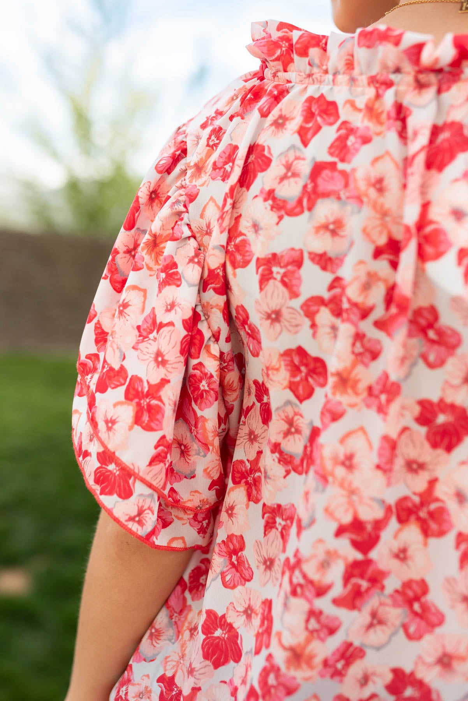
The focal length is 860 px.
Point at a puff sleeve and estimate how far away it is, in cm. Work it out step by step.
Pixel: (153, 374)
Edges: (153, 545), (174, 132)
Size in the image = √((174 − 153)² + (545 − 132)²) = 414 px
Physical size ≈ 28.0 cm
Distance = focal length × physical size / size in the image = 860 × 28.0 / 414 = 58.2 cm
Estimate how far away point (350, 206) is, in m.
0.509
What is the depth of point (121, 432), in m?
0.573
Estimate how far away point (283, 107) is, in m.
0.537
